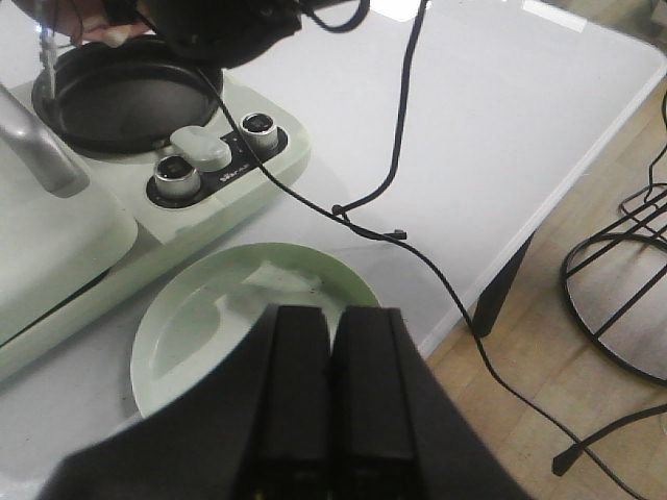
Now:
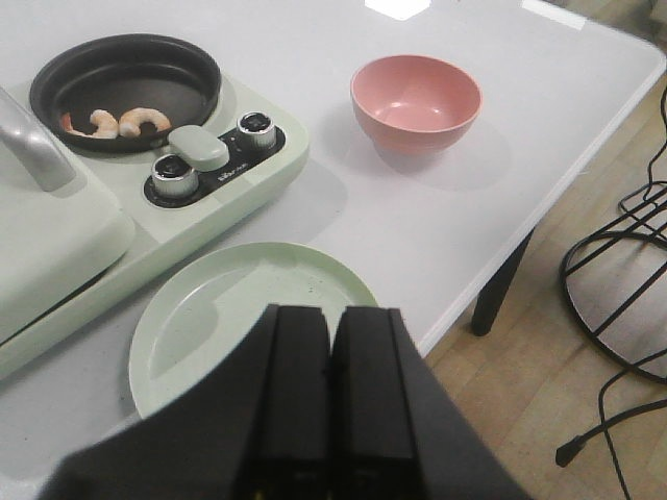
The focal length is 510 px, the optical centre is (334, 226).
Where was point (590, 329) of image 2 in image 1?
[591, 331]
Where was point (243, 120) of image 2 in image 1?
[245, 120]
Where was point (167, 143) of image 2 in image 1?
[169, 143]
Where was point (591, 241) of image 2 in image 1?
[592, 243]
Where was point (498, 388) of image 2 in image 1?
[499, 389]
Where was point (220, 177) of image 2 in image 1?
[222, 178]
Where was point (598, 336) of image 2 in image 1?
[599, 338]
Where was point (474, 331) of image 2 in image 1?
[475, 333]
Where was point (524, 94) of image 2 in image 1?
[526, 95]
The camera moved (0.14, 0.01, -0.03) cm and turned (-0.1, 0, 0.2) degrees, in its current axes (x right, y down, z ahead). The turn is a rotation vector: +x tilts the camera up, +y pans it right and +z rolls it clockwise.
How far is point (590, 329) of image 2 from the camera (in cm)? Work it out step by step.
Same point in image 1: (591, 331)
Lens distortion: small
Corrected for the turn = (591, 331) rotated by (0.1, 0, -0.2) degrees = (591, 329)
Shift in x = 591 - 590 = 1 px, too small to triangulate
Estimated depth ≈ 130.8 cm
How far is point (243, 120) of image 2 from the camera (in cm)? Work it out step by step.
Same point in image 1: (245, 120)
Lens distortion: small
Corrected for the turn = (245, 120) rotated by (0.1, 0, -0.2) degrees = (245, 119)
Shift in x = 245 - 243 = 2 px, too small to triangulate
Estimated depth ≈ 44.6 cm
